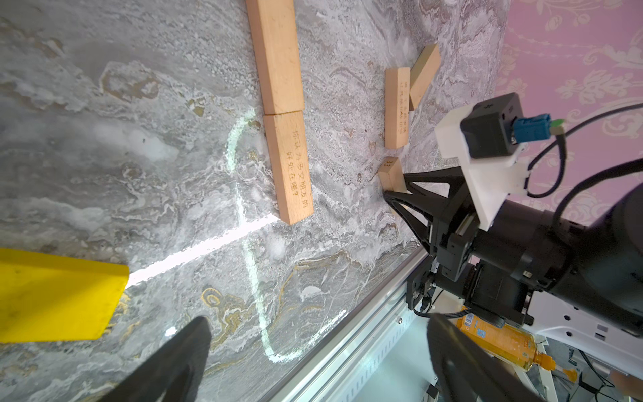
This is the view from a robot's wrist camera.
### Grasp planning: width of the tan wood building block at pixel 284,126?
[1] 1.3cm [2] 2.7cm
[2] 2.7cm

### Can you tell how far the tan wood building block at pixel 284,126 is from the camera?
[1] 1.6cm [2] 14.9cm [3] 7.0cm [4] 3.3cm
[2] 14.9cm

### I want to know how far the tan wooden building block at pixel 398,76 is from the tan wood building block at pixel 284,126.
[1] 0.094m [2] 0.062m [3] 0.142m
[3] 0.142m

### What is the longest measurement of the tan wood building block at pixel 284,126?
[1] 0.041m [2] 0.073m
[2] 0.073m

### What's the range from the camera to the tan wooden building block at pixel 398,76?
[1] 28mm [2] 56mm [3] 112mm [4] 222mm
[4] 222mm

